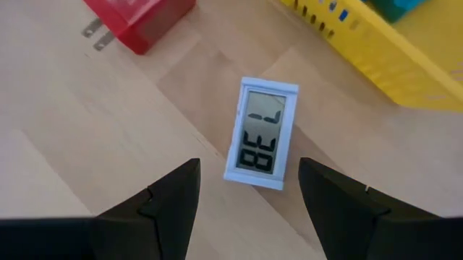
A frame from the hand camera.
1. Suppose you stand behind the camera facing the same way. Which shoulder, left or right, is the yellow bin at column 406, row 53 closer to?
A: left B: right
B
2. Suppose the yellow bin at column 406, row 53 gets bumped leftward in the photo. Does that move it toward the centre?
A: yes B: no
A
